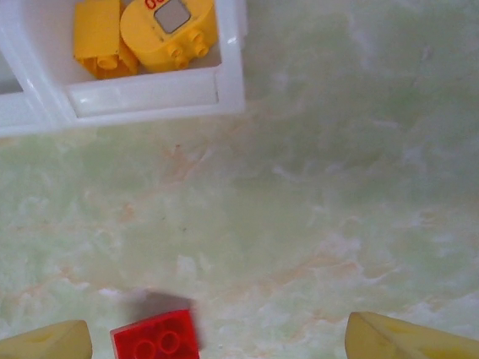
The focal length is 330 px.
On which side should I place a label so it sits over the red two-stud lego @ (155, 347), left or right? left
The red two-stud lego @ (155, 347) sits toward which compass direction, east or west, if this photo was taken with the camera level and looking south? east
